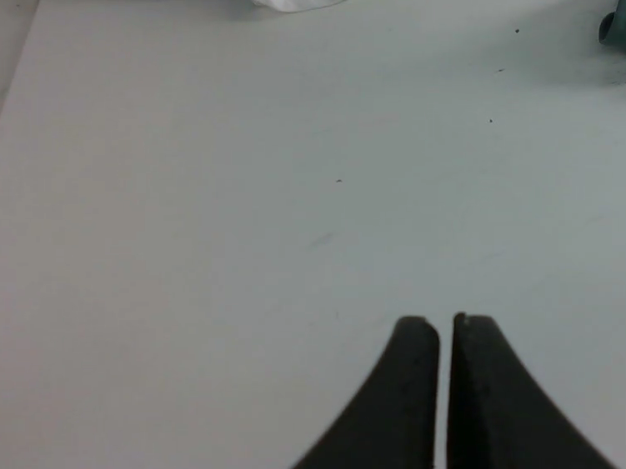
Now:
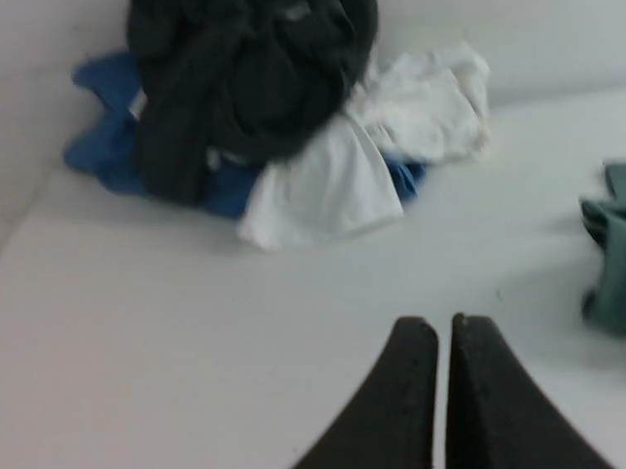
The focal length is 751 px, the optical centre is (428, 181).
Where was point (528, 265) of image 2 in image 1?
[545, 1]
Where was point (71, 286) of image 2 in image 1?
[103, 64]
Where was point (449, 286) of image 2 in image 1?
[465, 31]
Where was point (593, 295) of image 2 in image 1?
[611, 18]
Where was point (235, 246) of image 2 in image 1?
[250, 12]
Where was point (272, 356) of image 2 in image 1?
[306, 109]
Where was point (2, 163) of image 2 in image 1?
out of view
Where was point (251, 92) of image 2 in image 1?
out of view
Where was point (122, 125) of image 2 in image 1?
out of view
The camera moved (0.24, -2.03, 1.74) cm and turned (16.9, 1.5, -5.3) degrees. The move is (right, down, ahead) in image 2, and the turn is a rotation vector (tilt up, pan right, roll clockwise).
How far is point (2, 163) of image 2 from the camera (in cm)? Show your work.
In image 1: out of view, so can't triangulate
Depth by eye ≈ 81.9 cm
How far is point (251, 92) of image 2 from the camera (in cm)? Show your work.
In image 1: out of view, so can't triangulate
Depth by eye ≈ 64.6 cm
